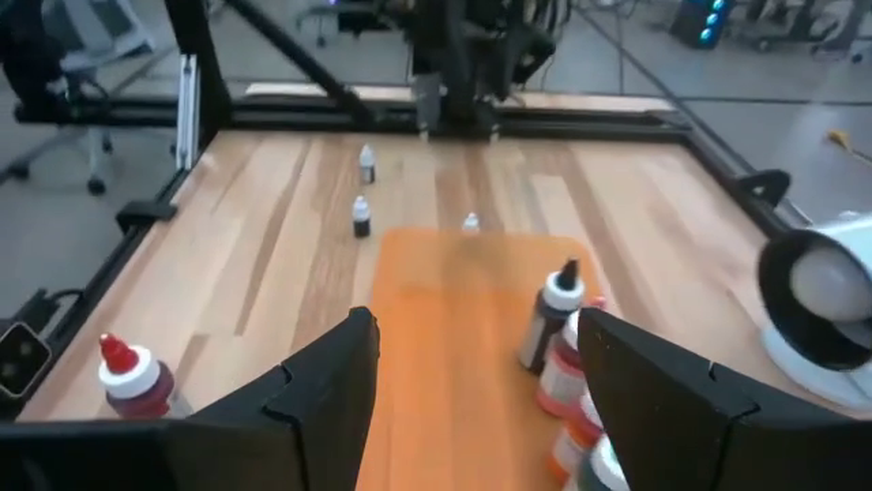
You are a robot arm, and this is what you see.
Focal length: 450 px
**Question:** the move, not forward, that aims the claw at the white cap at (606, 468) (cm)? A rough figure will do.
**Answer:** 8 right, 13 down

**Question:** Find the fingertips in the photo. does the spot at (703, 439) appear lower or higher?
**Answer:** lower

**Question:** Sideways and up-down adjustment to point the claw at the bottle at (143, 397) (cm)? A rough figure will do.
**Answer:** 18 left, 12 down

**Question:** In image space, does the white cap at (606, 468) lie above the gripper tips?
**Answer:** no

